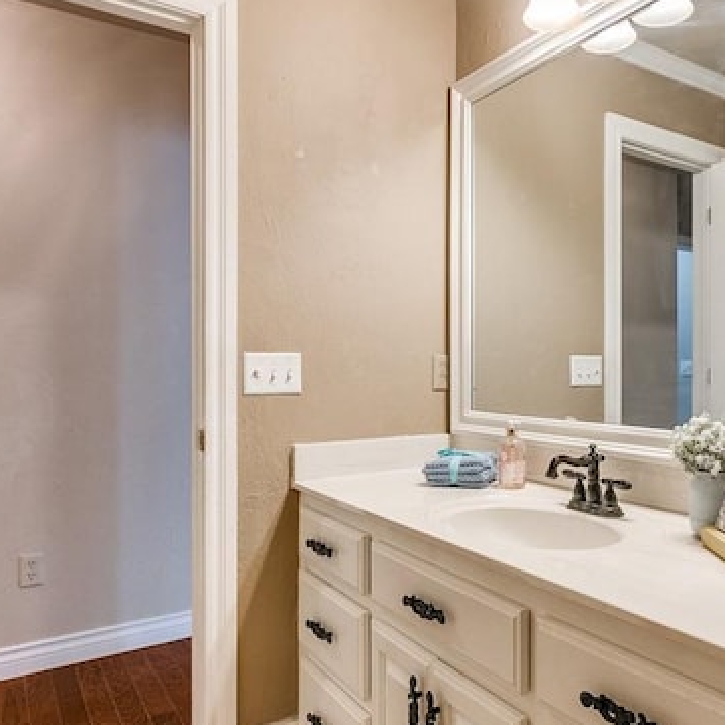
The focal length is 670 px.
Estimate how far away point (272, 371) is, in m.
1.87
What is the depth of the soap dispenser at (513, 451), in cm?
181.9
